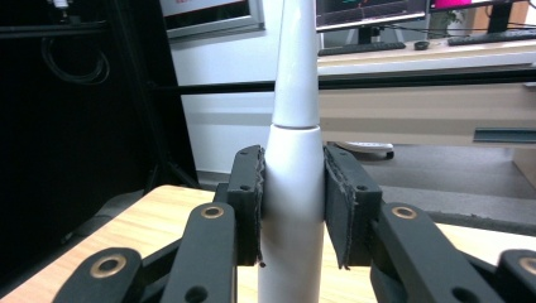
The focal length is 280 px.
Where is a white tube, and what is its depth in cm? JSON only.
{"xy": [292, 212], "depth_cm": 9.3}
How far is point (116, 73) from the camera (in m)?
1.34
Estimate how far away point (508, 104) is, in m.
1.09
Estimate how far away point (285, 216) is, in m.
0.09
